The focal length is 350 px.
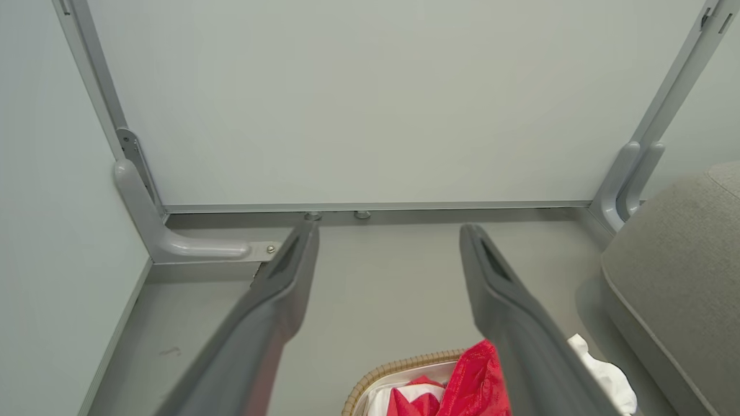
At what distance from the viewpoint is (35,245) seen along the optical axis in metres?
0.333

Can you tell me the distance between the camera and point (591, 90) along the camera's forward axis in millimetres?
639

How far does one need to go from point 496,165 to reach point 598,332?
0.370 m

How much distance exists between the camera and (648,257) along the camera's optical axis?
0.495 m

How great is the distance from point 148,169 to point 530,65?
689 millimetres

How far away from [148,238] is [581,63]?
78.0 cm

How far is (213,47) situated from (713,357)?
31.02 inches

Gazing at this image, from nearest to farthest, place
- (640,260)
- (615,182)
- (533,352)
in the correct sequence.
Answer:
(533,352), (640,260), (615,182)

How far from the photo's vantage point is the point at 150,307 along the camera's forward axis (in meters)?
0.594

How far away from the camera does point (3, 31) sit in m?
0.294

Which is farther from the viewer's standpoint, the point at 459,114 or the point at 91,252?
the point at 459,114

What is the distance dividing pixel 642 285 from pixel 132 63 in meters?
0.825

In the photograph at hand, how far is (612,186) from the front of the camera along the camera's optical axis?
0.775 metres

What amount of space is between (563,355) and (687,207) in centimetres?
56.1

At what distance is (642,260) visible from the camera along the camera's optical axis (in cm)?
50.4

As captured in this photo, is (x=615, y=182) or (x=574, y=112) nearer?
(x=574, y=112)

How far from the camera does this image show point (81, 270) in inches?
15.76

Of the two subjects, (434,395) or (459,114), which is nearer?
(434,395)

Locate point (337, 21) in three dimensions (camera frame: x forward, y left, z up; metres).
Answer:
(0.514, 0.046, 0.274)

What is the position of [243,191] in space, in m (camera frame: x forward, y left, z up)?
(0.677, 0.241, 0.032)

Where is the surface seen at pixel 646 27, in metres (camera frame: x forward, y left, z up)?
(0.577, -0.479, 0.313)

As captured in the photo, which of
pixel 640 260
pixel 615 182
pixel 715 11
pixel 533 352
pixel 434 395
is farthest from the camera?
pixel 615 182

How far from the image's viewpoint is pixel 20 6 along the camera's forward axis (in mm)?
311
